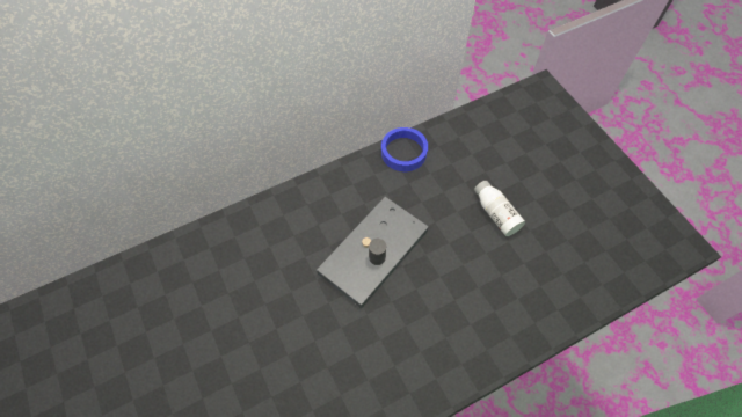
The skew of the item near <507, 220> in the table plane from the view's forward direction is 30°.
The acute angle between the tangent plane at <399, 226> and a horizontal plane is 0°.
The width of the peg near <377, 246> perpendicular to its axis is 0.030 m.
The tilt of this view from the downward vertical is 29°.
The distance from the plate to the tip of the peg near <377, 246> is 0.048 m.
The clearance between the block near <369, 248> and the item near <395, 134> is 0.076 m.
